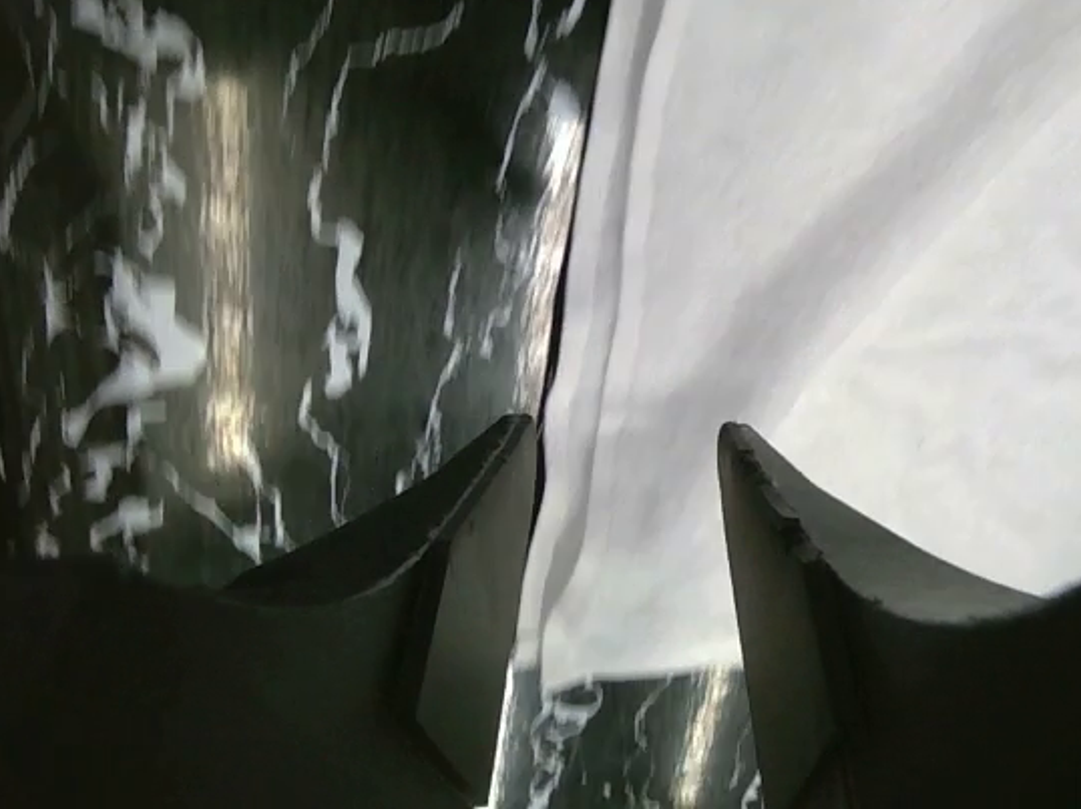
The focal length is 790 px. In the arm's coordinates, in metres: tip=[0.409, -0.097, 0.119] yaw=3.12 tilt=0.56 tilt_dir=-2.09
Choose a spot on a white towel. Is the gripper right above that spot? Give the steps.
White towel: pixel (935, 207)
Going straight down, the gripper lands at: (531, 274)
Error right in the picture ≈ 0.139 m
Error up in the picture ≈ 0.016 m
Picture right, in the arm's axes = (cos(yaw), sin(yaw)) = (cos(3.12), sin(3.12)) = (-1.000, 0.022)
Picture up, in the arm's axes = (-sin(yaw), cos(yaw)) = (-0.022, -1.000)
Move = error right * picture right + error up * picture up = 0.139 * (-1.000, 0.022) + 0.016 * (-0.022, -1.000) = (-0.139, -0.013) m
Target = tip + move = (0.409, -0.097) + (-0.139, -0.013) = (0.270, -0.110) m
Length of the move = sqrt((-0.139)^2 + (-0.013)^2) = 0.140 m
Lined up (within 0.02 m)? 0.140 >= 0.02, so no
